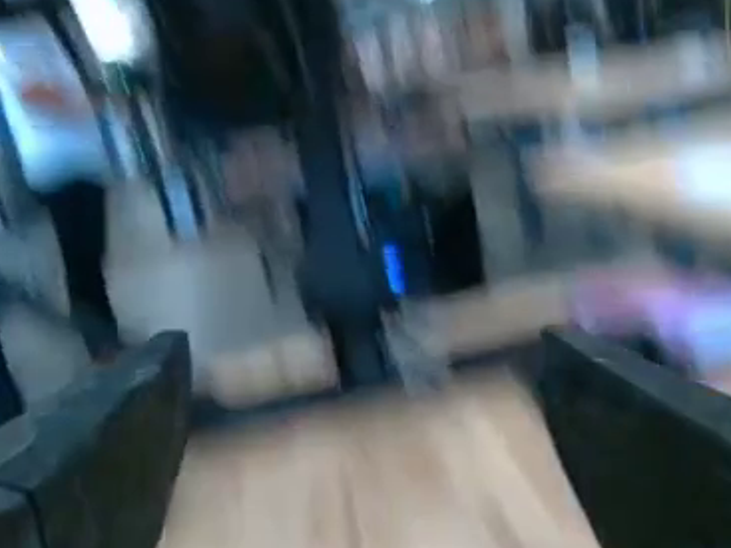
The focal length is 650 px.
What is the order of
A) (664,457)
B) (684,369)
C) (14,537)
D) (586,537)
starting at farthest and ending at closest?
(684,369)
(586,537)
(664,457)
(14,537)

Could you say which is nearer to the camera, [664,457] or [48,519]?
[48,519]

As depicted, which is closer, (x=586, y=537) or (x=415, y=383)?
(x=586, y=537)

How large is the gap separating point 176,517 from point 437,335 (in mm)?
356

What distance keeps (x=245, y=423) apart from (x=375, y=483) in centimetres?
19.8

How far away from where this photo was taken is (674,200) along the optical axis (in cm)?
88.6

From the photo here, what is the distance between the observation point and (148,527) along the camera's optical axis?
8.5 centimetres

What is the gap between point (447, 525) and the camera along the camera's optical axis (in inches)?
18.65

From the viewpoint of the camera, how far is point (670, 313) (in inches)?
25.69

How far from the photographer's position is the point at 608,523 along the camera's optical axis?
9.0 cm

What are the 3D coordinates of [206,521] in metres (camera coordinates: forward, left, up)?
(0.531, 0.135, -0.208)

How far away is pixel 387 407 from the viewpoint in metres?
0.658

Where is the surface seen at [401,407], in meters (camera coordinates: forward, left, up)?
(0.653, -0.034, -0.134)

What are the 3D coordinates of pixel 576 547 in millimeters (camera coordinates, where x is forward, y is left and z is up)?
(432, -136, -177)

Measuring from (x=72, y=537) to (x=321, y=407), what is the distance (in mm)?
631

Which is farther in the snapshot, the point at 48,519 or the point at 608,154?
the point at 608,154

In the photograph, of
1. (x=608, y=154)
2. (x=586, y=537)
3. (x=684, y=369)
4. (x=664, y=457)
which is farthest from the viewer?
(x=608, y=154)

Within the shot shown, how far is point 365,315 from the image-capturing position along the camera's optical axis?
62.6 cm

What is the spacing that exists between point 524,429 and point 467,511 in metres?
0.116

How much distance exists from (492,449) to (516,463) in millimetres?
28

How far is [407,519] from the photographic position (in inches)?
19.25

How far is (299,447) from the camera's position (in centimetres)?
61.5

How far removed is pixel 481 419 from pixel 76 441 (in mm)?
568
